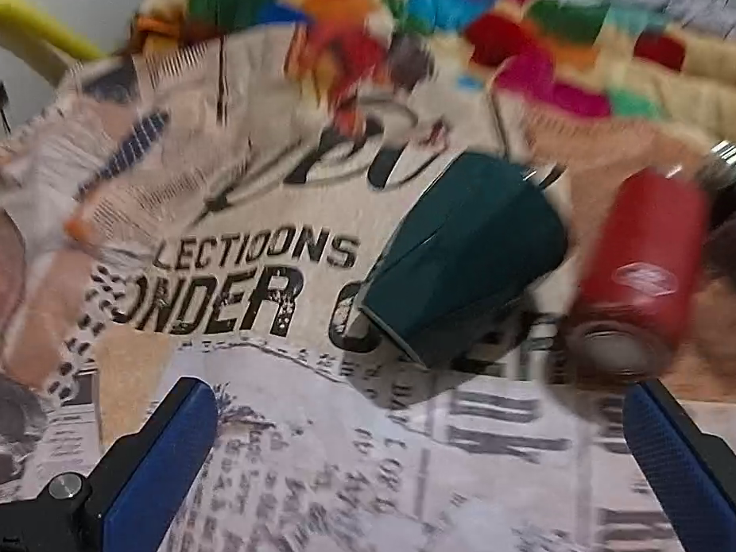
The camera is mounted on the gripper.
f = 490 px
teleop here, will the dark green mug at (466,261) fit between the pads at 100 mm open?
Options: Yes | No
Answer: Yes
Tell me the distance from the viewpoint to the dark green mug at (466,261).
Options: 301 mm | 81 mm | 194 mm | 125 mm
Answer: 194 mm
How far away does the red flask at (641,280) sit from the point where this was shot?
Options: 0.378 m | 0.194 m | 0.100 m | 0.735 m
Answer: 0.194 m
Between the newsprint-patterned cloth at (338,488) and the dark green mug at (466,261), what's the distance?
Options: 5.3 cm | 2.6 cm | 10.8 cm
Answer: 10.8 cm
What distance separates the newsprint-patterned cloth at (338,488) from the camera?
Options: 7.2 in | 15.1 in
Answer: 7.2 in
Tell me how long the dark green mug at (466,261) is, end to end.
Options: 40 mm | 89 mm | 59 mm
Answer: 89 mm
